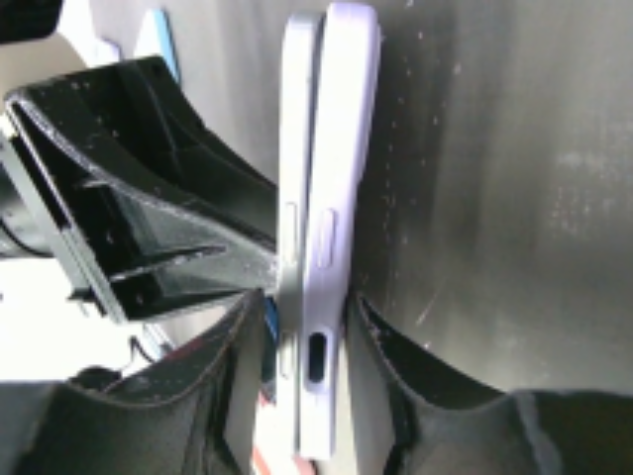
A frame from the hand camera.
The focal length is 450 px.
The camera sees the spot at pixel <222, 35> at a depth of 275 mm.
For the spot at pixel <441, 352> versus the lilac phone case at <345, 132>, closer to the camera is the lilac phone case at <345, 132>.
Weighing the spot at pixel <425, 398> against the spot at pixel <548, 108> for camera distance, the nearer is the spot at pixel <425, 398>.
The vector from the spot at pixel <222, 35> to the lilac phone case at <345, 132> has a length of 192 mm.
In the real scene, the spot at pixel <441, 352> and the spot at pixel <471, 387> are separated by 89 mm, point to point.
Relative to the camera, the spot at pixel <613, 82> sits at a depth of 95 mm.
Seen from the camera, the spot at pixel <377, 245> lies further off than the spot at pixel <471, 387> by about 106 mm.
